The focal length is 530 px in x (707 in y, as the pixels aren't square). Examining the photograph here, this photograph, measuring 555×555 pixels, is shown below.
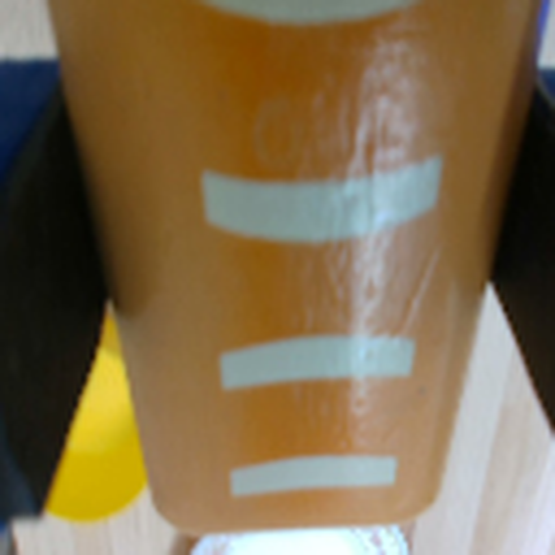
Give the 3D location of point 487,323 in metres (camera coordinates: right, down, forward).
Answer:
(0.184, 0.031, 0.473)

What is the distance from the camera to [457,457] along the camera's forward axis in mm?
536

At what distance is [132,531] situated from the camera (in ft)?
1.730

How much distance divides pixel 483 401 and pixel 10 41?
446 mm

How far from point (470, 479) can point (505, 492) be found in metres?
0.041

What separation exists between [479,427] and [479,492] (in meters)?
0.070

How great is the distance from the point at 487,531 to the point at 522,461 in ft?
0.253

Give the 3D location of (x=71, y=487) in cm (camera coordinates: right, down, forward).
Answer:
(-17.3, 13.3, 45.2)

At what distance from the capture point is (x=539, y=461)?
0.552 metres

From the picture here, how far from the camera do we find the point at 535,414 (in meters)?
0.524

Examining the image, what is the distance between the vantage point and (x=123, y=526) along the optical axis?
20.63 inches

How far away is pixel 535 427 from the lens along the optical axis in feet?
1.742

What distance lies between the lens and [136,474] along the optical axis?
444 millimetres

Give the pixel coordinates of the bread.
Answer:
[292,262]

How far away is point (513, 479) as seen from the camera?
0.550 meters
